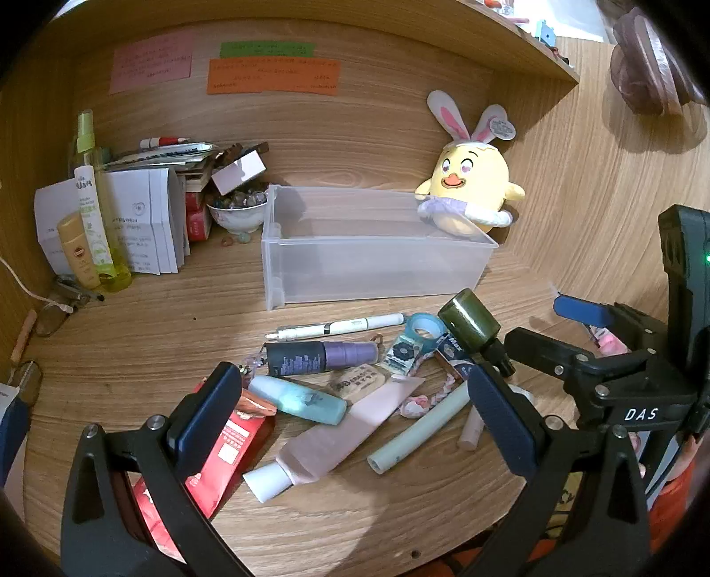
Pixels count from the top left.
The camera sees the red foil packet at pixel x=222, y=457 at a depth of 126 millimetres.
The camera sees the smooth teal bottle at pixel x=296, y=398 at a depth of 168 millimetres.
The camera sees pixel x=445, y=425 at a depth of 180 millimetres.
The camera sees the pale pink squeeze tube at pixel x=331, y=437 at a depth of 154 millimetres.
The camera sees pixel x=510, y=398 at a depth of 75 millimetres.
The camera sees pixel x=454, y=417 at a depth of 187 millimetres.
